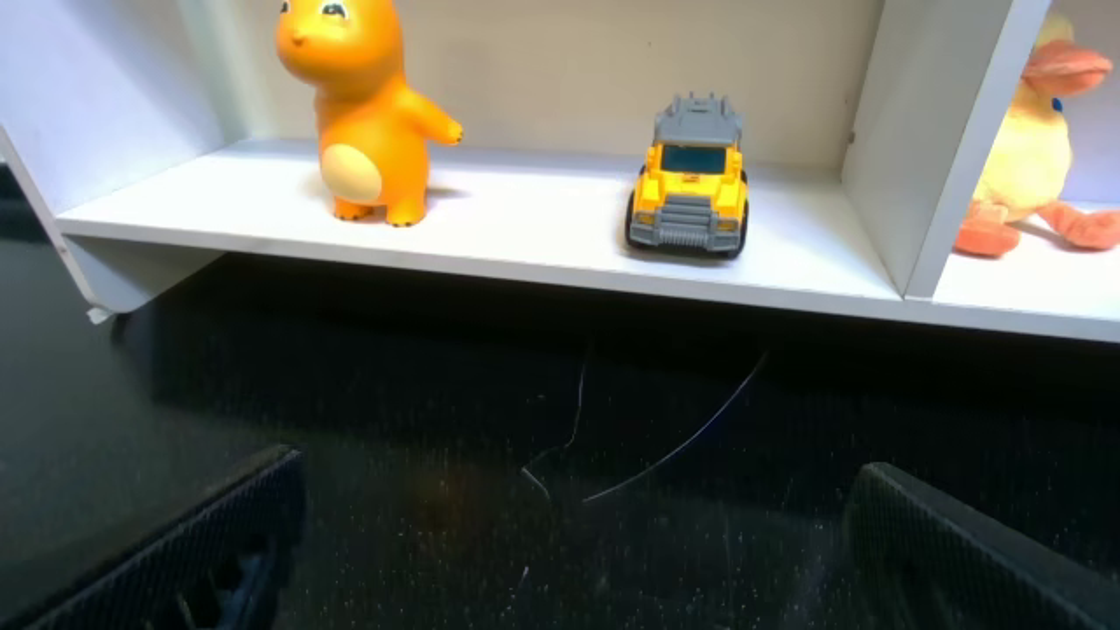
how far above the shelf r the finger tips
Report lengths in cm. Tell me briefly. The drop is 6 centimeters.
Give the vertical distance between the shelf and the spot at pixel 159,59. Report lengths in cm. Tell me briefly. It's 8 centimeters up.
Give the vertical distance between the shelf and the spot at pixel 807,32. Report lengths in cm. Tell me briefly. It's 9 centimeters up.
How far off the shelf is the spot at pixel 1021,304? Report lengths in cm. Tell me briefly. It's 0 centimeters up.
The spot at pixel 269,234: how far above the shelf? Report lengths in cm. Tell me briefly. Its height is 0 centimeters.
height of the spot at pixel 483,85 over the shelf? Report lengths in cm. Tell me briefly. Its height is 5 centimeters.
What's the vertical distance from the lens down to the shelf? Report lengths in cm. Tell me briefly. It's 15 centimeters up.
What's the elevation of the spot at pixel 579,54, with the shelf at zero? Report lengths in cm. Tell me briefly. It's 8 centimeters up.
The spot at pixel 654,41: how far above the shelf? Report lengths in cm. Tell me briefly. Its height is 8 centimeters.
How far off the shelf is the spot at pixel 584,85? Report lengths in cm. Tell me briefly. Its height is 5 centimeters.
